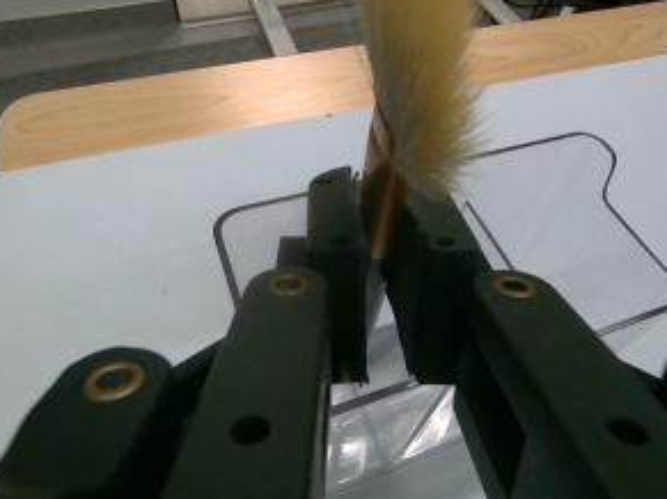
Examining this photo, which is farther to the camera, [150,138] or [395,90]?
[150,138]

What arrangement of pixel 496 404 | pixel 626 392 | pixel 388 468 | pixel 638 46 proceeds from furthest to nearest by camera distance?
pixel 638 46 → pixel 388 468 → pixel 496 404 → pixel 626 392

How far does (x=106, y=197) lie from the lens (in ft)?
0.88

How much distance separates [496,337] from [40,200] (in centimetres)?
26.6

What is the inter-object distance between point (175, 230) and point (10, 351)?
0.09 m

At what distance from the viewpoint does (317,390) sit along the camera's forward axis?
0.196 ft

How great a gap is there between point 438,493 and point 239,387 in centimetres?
16.0

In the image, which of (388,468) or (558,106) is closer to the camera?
(388,468)

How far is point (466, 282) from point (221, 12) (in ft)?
5.56

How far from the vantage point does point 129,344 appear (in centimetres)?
21.9

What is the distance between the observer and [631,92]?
1.160 feet

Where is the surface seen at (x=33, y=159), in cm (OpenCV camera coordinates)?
(-18.7, -5.6, 31.2)

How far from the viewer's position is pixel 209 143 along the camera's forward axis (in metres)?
0.30

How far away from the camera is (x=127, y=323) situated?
0.740 feet

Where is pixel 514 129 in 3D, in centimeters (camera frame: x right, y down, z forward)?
(11.8, -7.8, 32.2)

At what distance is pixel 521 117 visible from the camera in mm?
330

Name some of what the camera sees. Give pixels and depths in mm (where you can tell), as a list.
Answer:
- brush (420, 88): 84 mm
- clear plastic organizer (567, 225)

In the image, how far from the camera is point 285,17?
1.57m
